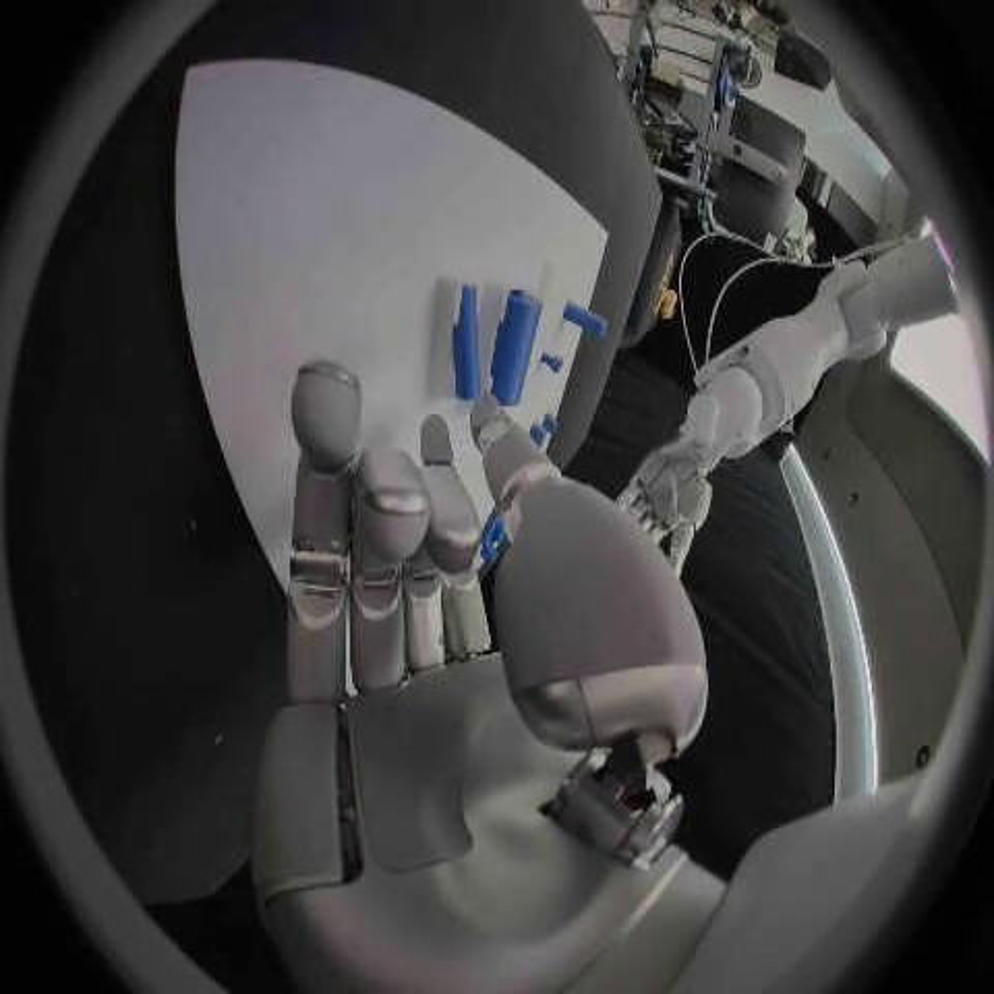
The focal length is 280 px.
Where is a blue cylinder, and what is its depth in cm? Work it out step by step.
Location: (516, 332)
Edges: (494, 344), (531, 352)
Span in the image = sqrt((531 - 494)**2 + (352 - 344)**2) = 38 px
Actual span ~ 2.4 cm
Distance = focal length * actual span / span in the image = 280 * 2.4 / 38 = 17.7 cm
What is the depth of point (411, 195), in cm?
9.1
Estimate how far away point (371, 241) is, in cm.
9.0
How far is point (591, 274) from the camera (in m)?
0.280
